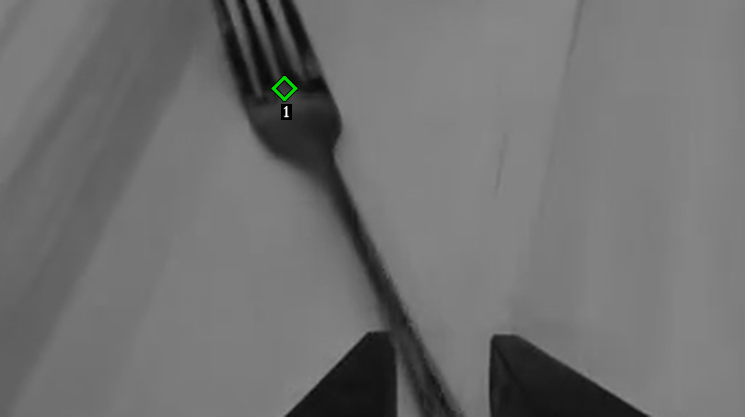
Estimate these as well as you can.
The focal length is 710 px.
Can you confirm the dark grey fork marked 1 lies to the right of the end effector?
Nope
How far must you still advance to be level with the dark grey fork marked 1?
4.3 inches
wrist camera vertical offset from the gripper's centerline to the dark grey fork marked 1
1.2 inches up
